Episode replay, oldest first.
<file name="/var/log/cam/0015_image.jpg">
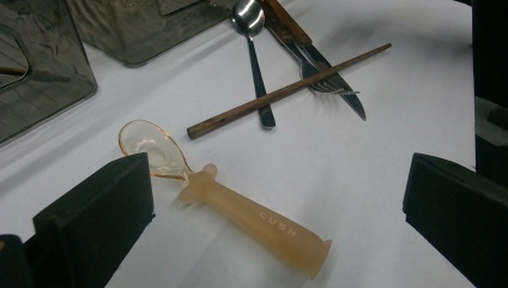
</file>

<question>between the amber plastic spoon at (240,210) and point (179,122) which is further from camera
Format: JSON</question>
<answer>{"answer": "point (179,122)"}</answer>
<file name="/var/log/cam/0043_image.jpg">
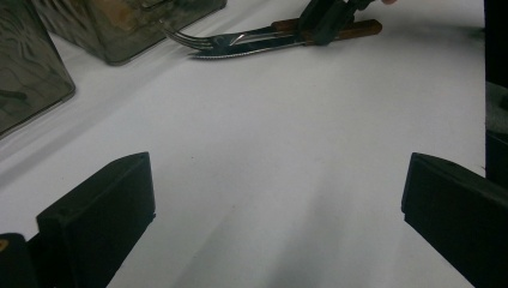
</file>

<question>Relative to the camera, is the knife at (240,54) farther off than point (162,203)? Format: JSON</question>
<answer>{"answer": true}</answer>
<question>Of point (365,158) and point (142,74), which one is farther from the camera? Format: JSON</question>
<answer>{"answer": "point (142,74)"}</answer>
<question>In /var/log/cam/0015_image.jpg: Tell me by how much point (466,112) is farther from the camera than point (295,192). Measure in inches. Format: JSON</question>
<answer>{"answer_in": 3.1}</answer>
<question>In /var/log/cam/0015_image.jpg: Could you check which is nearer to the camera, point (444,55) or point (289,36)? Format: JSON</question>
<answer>{"answer": "point (289,36)"}</answer>
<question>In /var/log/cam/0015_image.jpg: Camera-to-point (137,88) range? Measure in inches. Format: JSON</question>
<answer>{"answer_in": 7.8}</answer>
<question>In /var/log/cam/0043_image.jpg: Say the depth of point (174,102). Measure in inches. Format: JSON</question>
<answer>{"answer_in": 7.2}</answer>
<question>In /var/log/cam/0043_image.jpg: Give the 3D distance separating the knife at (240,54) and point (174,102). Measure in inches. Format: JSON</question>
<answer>{"answer_in": 3.0}</answer>
